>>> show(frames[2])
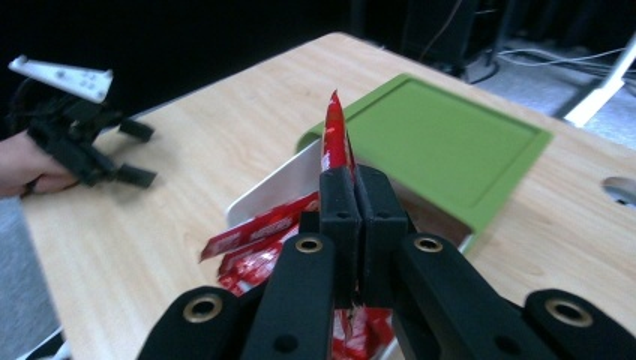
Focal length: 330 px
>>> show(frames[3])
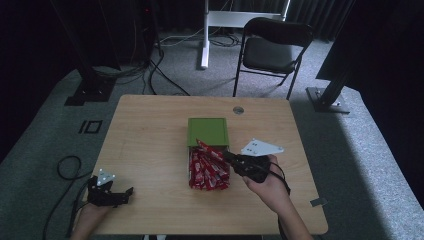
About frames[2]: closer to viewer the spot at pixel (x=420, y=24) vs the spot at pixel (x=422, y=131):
the spot at pixel (x=422, y=131)
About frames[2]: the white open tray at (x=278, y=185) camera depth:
253 mm
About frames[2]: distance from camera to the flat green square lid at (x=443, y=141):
244 mm
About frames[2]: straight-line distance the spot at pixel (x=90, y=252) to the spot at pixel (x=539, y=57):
2146 mm
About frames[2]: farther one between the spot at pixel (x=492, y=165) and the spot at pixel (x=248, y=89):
the spot at pixel (x=248, y=89)
